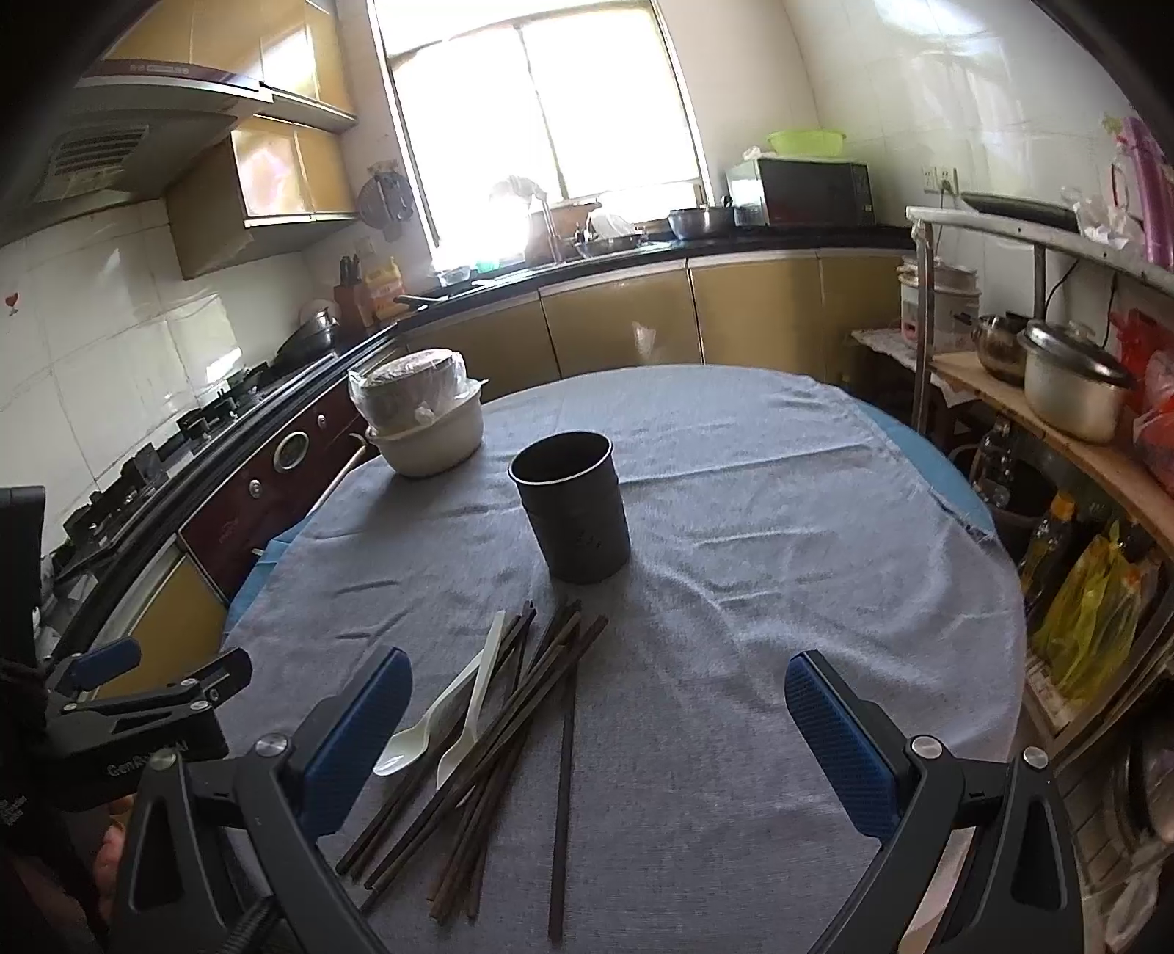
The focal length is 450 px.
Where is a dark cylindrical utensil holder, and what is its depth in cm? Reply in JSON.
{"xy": [569, 485], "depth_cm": 31.6}
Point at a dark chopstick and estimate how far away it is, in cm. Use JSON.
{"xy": [572, 677], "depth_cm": 29.7}
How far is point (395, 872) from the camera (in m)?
0.191
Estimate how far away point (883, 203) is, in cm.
106.1
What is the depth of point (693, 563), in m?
0.360
